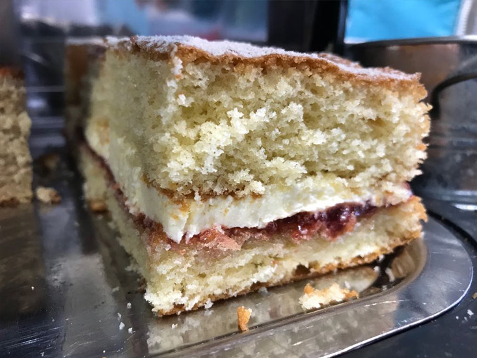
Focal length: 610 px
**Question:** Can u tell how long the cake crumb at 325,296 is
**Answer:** ~0.5 inches

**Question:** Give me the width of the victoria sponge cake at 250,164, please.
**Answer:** ~3.1 inches

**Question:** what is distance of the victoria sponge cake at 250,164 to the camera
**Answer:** ~5.5 inches

